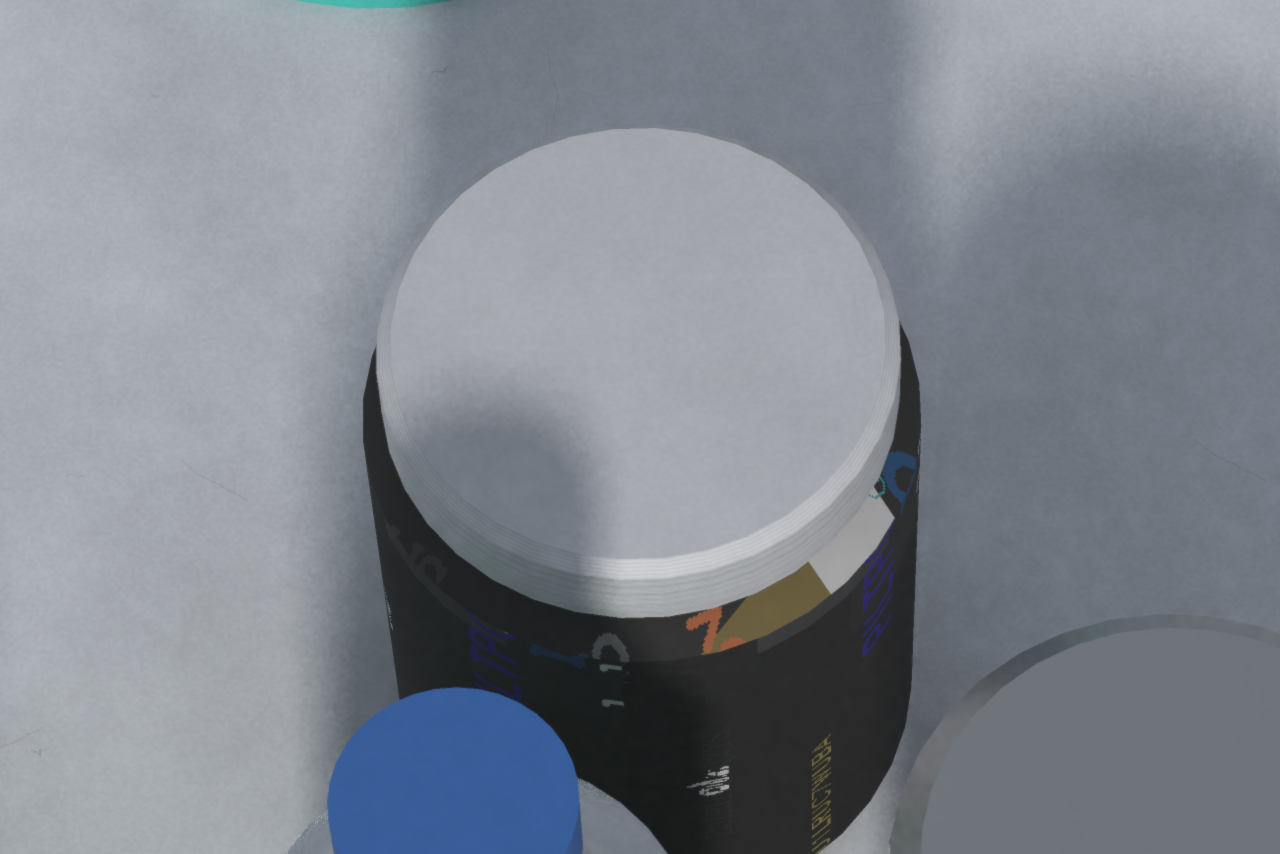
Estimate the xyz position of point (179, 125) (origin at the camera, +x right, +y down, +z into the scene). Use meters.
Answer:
(-0.073, -0.048, 0.907)

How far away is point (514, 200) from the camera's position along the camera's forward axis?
775 mm

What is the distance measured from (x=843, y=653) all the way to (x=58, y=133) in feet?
0.61

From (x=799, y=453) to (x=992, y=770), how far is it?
5.4 cm

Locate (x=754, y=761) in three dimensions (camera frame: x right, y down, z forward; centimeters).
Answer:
(1.6, 4.7, 79.7)

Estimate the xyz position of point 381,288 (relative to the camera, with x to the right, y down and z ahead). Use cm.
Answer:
(-4.0, -2.2, 89.2)

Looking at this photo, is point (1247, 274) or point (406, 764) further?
point (1247, 274)

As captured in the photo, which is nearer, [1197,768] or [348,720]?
[1197,768]

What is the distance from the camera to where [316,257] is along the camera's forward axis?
895mm

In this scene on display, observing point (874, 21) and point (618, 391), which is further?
point (874, 21)

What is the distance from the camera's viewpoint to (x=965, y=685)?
0.86 m

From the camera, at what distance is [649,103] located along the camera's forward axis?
907 millimetres

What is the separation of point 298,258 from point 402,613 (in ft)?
0.37

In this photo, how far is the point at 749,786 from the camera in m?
0.80

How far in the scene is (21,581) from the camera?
2.850ft

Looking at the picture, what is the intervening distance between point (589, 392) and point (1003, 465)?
0.428 ft

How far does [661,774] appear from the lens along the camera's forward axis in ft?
2.60

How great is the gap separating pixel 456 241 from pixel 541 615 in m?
0.05

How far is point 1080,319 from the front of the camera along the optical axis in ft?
2.91

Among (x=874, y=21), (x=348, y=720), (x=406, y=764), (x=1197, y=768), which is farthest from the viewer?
(x=874, y=21)

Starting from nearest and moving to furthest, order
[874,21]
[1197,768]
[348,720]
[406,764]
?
[406,764]
[1197,768]
[348,720]
[874,21]

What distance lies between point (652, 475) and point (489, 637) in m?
0.04

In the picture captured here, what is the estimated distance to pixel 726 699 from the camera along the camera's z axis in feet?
2.55
